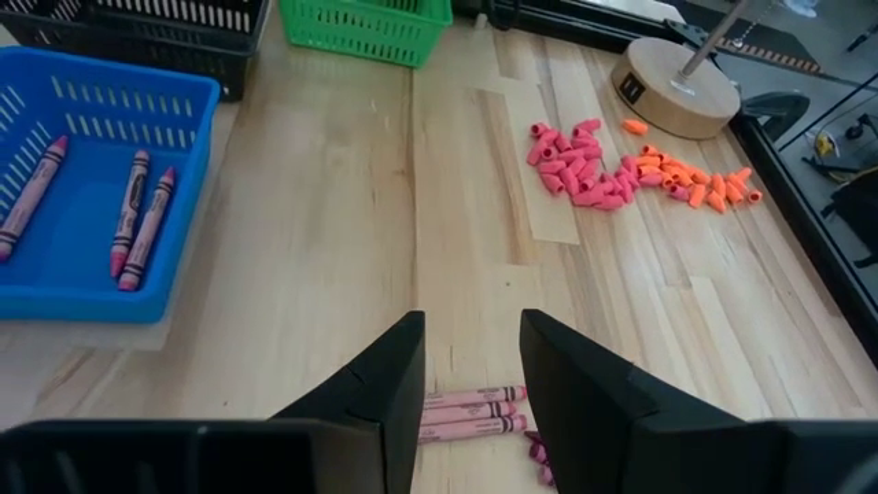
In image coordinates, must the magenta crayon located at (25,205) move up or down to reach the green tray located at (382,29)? up
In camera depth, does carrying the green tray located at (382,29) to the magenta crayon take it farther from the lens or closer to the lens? closer
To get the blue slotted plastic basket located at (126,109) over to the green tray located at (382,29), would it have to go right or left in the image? right
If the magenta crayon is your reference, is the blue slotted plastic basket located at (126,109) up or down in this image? up
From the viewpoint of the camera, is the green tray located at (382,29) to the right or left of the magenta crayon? right
